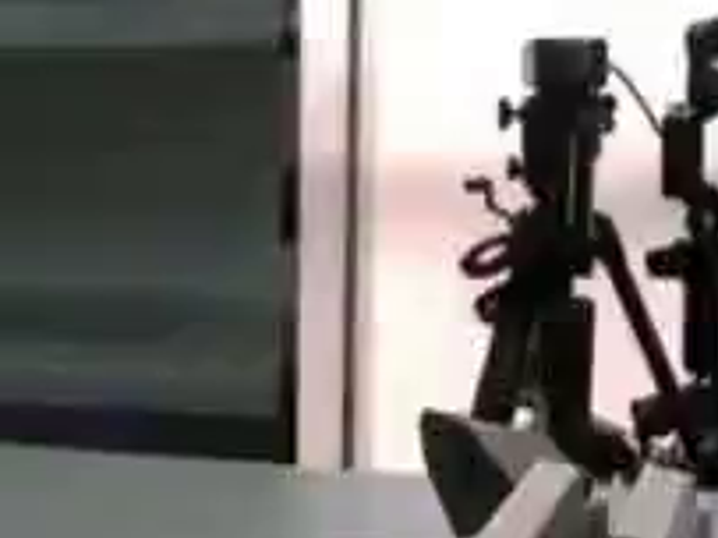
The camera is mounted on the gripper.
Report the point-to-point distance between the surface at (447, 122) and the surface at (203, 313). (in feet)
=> My estimate is 1.4 ft.
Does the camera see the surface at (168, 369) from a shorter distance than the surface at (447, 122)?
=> Yes.
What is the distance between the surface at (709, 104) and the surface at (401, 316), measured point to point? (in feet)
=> About 1.7 ft apart.
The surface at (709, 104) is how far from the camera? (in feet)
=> Close to 3.9 ft.
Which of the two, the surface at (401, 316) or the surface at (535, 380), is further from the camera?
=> My answer is the surface at (401, 316).
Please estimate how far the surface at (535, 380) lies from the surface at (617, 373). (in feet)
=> Estimated: 0.7 ft.
